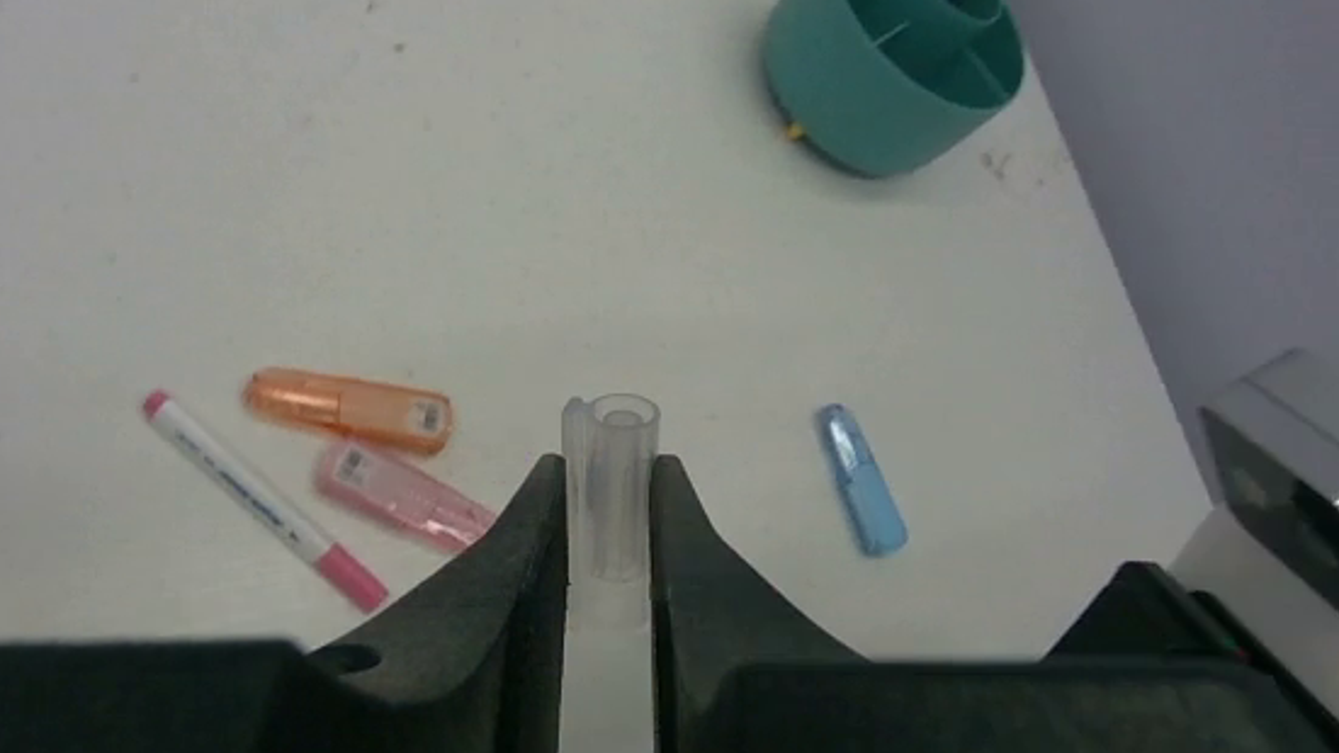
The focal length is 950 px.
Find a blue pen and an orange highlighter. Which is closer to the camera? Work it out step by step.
Blue pen: at (861, 484), depth: about 51.5 cm
Orange highlighter: at (390, 414), depth: about 40.6 cm
Comparison: 40.6 < 51.5
Answer: orange highlighter
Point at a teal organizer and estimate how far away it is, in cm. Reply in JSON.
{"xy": [888, 66], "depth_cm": 52.3}
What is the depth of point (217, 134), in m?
0.430
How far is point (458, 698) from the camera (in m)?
0.064
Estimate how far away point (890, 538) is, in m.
0.509
